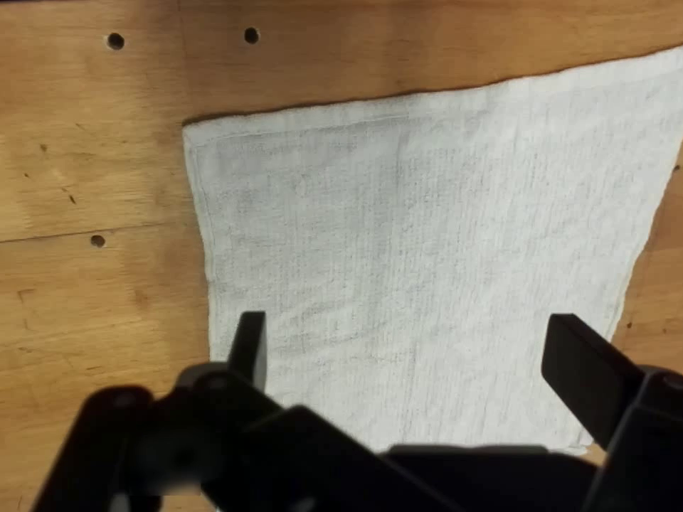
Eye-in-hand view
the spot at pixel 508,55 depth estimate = 14.2 in.
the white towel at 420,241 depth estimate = 16.2 in.
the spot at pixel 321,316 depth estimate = 16.6 in.
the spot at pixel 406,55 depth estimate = 13.5 in.
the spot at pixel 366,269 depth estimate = 16.2 in.
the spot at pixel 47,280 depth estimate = 14.0 in.
